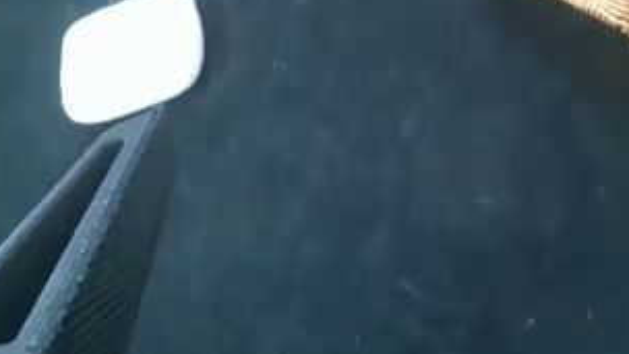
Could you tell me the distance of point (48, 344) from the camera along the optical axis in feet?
0.264

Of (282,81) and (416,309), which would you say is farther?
(282,81)

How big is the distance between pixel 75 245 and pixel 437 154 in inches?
8.76

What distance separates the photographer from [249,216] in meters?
0.334

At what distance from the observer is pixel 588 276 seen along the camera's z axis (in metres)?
0.256

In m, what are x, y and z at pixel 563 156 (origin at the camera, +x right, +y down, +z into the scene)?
(0.104, -0.009, 0.273)

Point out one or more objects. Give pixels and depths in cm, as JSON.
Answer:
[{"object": "bar", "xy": [131, 52], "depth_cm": 39.1}]

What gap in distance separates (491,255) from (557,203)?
0.113ft

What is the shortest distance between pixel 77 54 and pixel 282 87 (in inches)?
5.59

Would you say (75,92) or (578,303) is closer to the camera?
(578,303)

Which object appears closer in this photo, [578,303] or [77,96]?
[578,303]

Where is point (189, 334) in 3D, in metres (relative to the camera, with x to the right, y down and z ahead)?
(-0.059, 0.076, 0.331)

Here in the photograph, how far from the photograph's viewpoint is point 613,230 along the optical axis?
25.7 centimetres

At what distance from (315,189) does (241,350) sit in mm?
82

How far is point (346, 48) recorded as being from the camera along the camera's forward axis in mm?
335

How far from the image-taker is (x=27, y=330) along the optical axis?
8.3 cm

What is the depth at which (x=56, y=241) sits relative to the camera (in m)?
0.098

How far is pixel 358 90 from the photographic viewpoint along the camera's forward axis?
0.325 m
